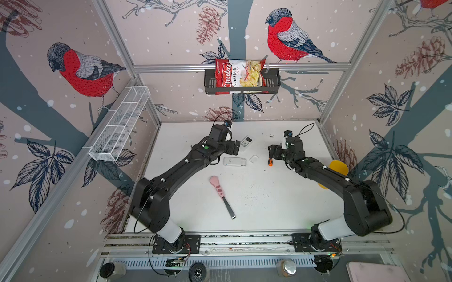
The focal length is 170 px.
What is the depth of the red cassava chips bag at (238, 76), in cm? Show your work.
True size: about 25.0 cm
Edge pixels: (214, 76), (262, 76)
Size in the image = 262 - 214 = 48 px
Depth = focal length * true size / size in the image = 170 * 25.0 / 48 = 88.5 cm
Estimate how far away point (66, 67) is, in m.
0.603
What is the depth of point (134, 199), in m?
0.458
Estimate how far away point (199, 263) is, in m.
0.601
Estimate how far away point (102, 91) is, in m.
0.763
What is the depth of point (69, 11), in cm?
68.3
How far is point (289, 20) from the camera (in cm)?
81.0
